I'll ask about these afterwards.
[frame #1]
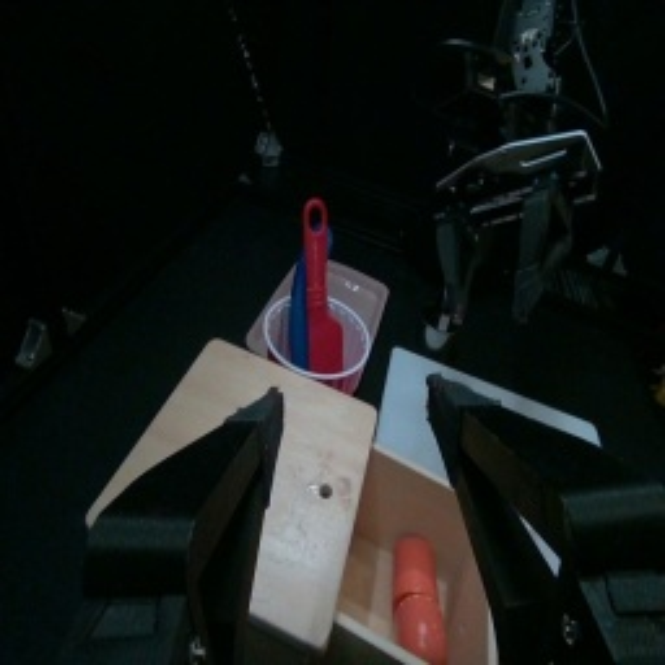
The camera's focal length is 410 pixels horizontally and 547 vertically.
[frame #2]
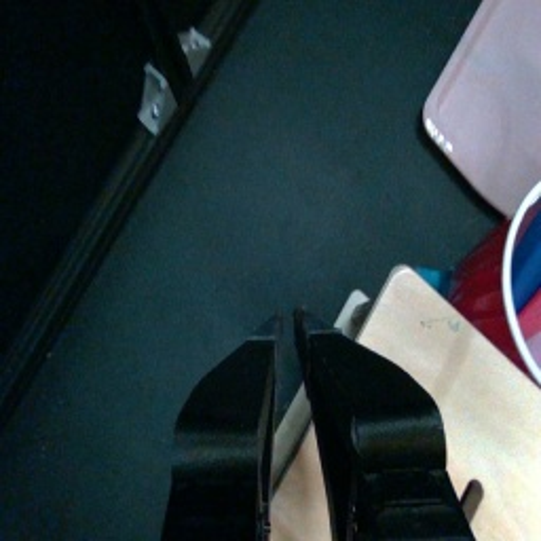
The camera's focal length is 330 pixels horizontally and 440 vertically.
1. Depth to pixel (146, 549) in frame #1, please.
71 mm
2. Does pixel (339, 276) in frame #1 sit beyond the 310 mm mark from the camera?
yes
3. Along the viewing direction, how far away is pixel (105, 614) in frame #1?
69 mm
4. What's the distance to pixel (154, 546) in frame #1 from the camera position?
71 mm
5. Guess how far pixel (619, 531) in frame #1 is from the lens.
70 mm
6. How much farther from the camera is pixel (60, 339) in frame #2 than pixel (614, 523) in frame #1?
233 mm
